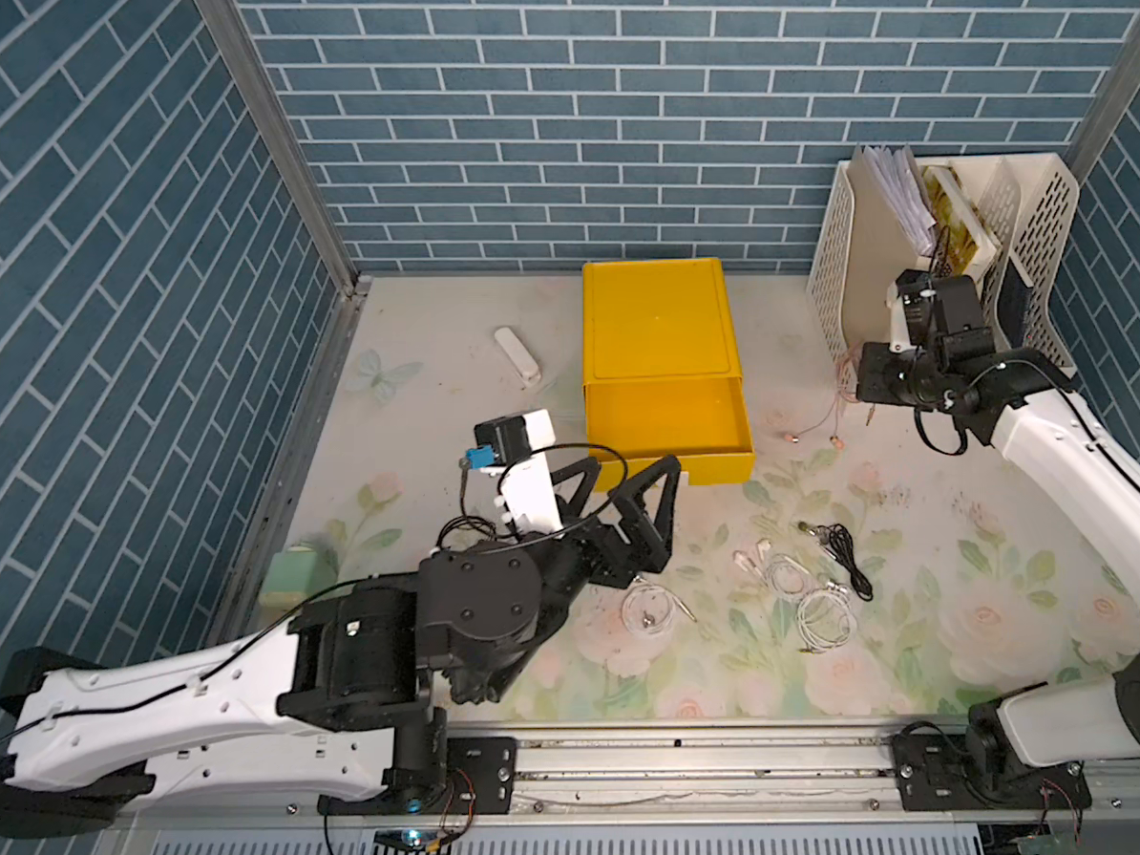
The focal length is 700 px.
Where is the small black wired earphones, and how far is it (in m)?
(835, 538), 0.922 m
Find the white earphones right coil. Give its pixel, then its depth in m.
(826, 617), 0.858 m
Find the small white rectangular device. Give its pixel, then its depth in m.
(522, 359), 1.083 m
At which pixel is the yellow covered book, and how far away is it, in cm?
(965, 244), 91.2 cm
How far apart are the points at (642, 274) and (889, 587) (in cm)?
50.9
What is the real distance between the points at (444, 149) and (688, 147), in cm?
37.3
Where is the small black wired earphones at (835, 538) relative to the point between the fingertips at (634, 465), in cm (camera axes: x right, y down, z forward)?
25.4, 15.5, 33.3
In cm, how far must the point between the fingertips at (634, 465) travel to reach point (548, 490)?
11.0
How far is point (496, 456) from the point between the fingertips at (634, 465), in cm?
14.3
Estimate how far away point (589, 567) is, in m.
0.510
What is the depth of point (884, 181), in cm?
93.0
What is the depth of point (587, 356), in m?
0.844
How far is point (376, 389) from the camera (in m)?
1.085
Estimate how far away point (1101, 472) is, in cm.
50.0
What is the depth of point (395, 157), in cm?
108.6
